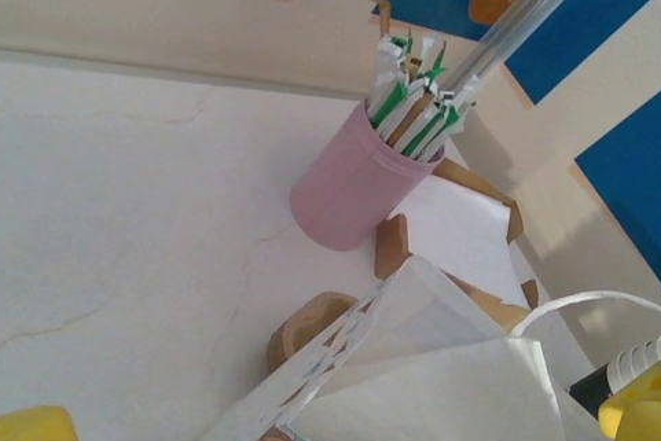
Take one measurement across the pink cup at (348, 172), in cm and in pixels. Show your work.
True size ≈ 9.7 cm
Edges: (322, 152), (394, 208)
Size in the image = √((394 − 322)² + (208 − 152)²) = 91 px
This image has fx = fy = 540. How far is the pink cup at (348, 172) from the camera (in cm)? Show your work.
Distance = focal length × true size / size in the image = 540 × 9.7 / 91 = 57.6 cm
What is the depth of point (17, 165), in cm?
47.2
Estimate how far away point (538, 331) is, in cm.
74.3
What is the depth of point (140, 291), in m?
0.467
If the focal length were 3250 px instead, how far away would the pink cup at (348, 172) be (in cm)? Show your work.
Distance = focal length × true size / size in the image = 3250 × 9.7 / 91 = 346.4 cm
